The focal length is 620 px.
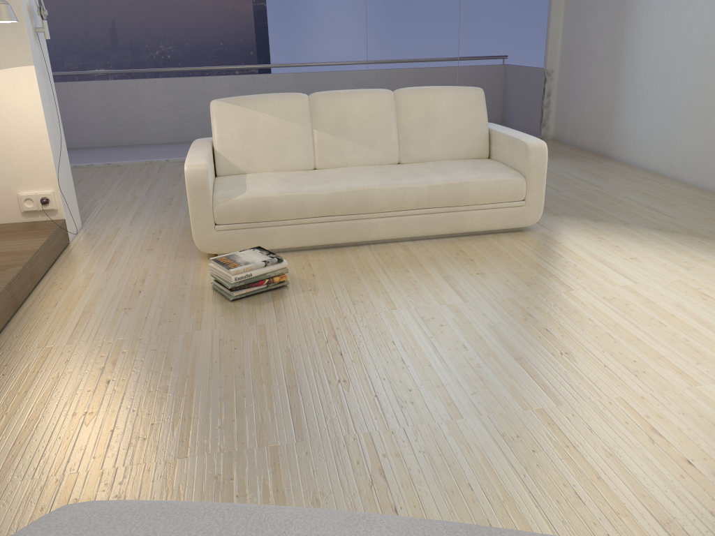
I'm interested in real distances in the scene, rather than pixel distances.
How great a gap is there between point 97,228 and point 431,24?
406 centimetres

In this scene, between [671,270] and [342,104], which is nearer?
[671,270]

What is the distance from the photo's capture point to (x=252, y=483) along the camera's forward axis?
1805 millimetres

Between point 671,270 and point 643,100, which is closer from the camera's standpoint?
point 671,270

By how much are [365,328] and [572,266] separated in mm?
1318

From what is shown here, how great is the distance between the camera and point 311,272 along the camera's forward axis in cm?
338

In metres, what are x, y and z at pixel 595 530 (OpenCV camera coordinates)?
(0.62, 0.68, 1.60)

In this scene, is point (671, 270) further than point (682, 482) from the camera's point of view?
Yes

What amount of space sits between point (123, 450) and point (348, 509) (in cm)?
77

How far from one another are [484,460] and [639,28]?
4.91 metres

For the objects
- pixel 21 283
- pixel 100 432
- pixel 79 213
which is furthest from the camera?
pixel 79 213

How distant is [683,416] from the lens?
2053mm

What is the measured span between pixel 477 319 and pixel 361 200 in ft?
3.88

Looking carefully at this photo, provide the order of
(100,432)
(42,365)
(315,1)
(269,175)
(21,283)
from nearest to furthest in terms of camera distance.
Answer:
(100,432), (42,365), (21,283), (269,175), (315,1)

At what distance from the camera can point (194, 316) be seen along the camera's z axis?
289cm

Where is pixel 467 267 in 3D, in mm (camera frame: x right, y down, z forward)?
(600, -2, 3381)

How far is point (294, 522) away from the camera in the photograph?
0.52m

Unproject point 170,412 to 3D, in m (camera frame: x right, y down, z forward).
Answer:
(-0.65, 0.50, 2.16)

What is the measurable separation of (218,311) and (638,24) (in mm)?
4626

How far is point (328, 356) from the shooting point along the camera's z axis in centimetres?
249

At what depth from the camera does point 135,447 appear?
198 cm

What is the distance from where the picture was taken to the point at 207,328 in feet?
9.08

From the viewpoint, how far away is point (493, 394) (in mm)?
2206
